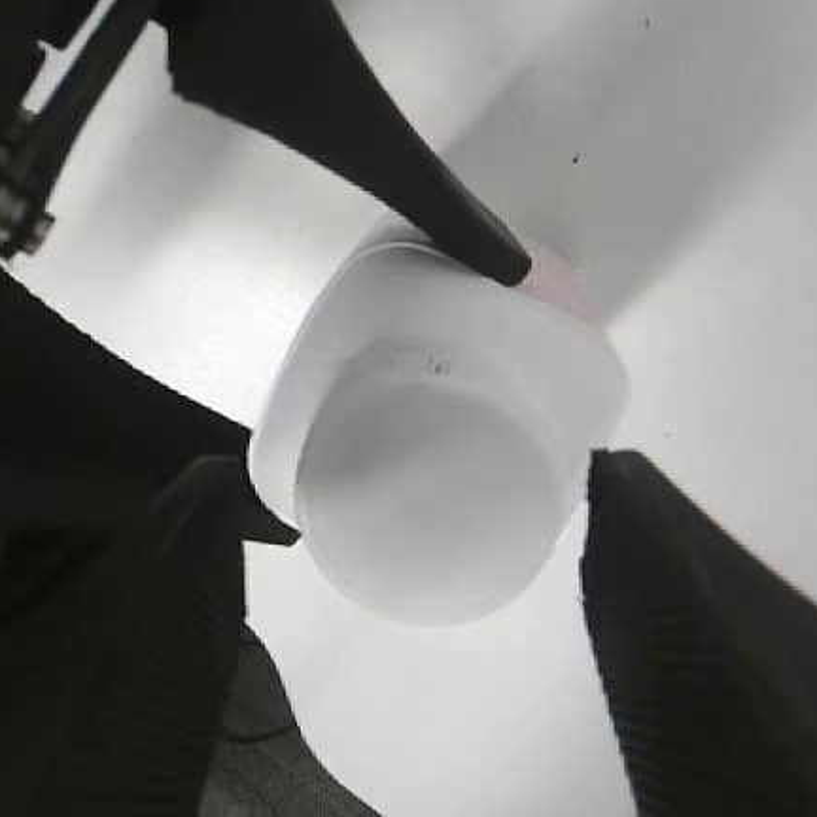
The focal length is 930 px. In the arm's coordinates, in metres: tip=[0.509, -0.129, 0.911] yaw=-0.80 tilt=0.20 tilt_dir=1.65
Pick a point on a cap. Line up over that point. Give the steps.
Cap: pixel (430, 498)
Where the gripper would land: (425, 487)
Gap right in the image: about 0.001 m
Gap up in the image: about -0.001 m
Image right, in the arm's axes = (cos(yaw), sin(yaw)) = (cos(-0.80), sin(-0.80)) = (0.697, -0.717)
Image up, in the arm's axes = (-sin(yaw), cos(yaw)) = (0.717, 0.697)
Move = gap right * image right + gap up * image up = 0.001 * (0.697, -0.717) + (-0.001) * (0.717, 0.697) = (0.000, -0.001) m
Target = tip + move = (0.509, -0.129) + (0.000, -0.001) = (0.509, -0.130) m
Length of the move = sqrt(0.000^2 + (-0.001)^2) = 0.001 m
Lined up before moving (within 0.02 m)? 0.001 < 0.02, so yes
